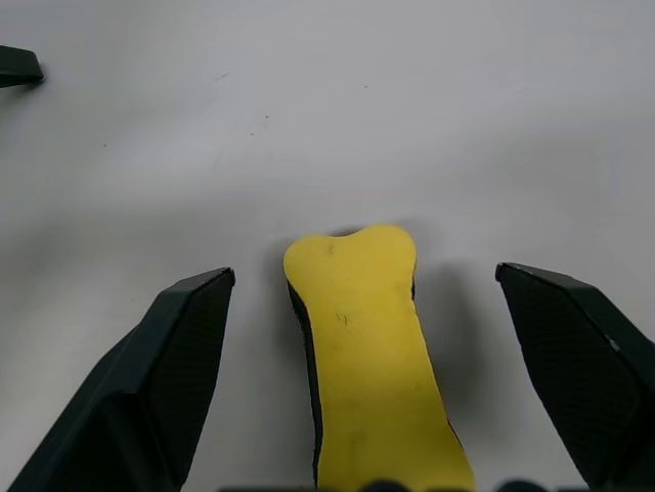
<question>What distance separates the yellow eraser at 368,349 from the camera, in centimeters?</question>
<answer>9.4 cm</answer>
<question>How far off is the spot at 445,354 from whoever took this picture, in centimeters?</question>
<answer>11.0 cm</answer>
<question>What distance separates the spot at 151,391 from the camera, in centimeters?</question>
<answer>6.0 cm</answer>
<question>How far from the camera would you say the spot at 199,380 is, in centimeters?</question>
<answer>7.8 cm</answer>
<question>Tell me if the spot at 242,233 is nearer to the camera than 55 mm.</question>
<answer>no</answer>
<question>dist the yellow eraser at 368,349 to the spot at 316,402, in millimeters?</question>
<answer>17 mm</answer>
